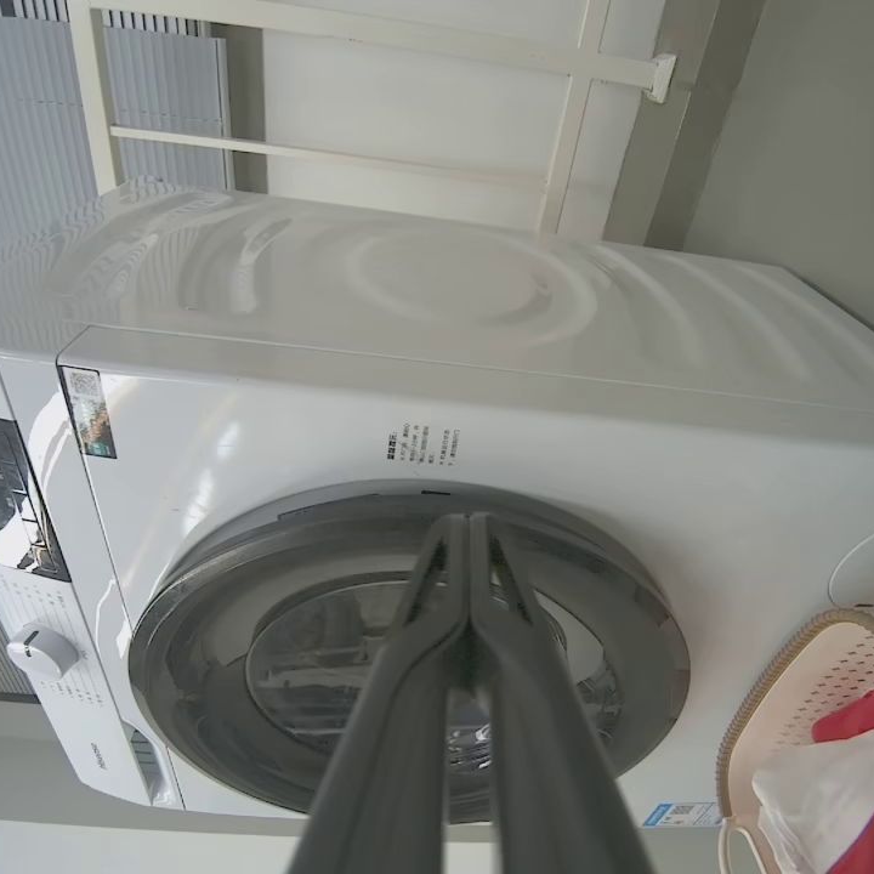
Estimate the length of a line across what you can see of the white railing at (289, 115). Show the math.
Physical size ≈ 86.9 cm
Edge pixels: (85, 115), (583, 115)
Size in the image = 583 - 85 = 498 px
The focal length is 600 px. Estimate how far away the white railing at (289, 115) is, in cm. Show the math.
Distance from the camera = focal length · physical size / size in the image = 600 · 86.9 / 498 = 104.7 cm
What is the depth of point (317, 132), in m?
1.154
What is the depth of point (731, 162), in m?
0.945
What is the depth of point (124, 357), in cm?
37.4
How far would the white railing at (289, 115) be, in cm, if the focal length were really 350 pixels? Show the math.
Distance from the camera = focal length · physical size / size in the image = 350 · 86.9 / 498 = 61.1 cm
